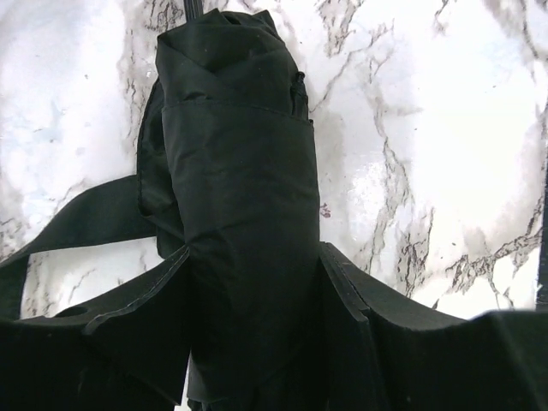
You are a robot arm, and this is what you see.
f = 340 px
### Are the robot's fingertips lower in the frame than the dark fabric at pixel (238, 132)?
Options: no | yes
yes

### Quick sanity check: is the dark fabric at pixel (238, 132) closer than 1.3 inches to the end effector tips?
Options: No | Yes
No

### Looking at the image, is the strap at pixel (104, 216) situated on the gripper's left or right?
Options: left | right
left

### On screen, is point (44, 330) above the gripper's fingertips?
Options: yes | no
no

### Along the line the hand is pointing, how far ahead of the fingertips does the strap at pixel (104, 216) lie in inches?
0.7 inches

